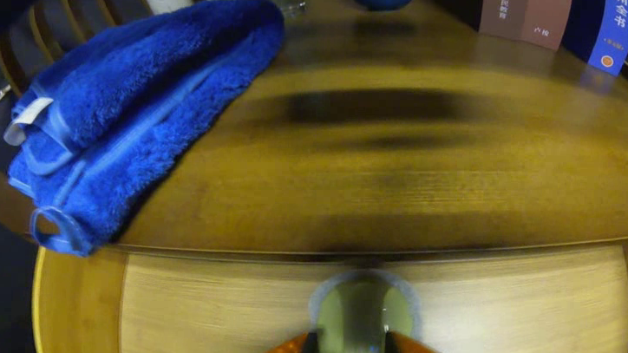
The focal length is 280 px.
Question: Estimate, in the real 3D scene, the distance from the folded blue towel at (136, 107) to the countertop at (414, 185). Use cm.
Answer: 11.9

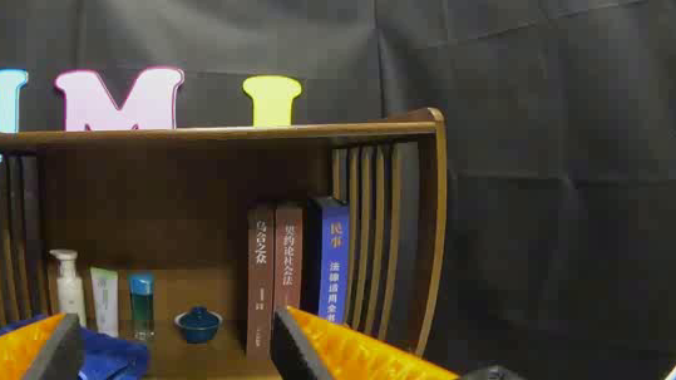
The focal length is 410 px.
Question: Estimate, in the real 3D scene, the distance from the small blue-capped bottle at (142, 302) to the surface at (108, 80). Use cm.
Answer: 65.7

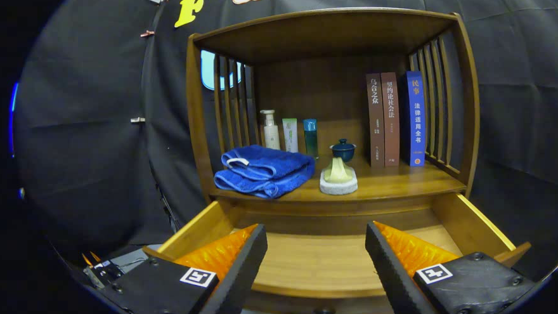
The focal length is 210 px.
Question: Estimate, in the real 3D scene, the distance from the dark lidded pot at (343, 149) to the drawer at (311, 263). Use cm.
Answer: 34.0

